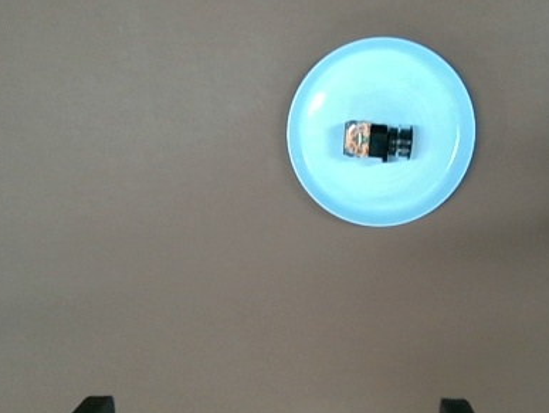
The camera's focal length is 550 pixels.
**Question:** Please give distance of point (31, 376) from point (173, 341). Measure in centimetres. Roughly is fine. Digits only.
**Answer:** 19

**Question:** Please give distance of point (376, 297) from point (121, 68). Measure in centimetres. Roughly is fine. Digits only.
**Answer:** 36

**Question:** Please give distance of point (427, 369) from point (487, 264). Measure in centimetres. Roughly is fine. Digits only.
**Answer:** 13

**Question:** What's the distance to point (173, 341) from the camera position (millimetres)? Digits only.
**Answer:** 638

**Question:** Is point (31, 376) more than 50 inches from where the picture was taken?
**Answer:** no

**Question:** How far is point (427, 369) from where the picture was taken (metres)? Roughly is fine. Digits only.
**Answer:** 0.59

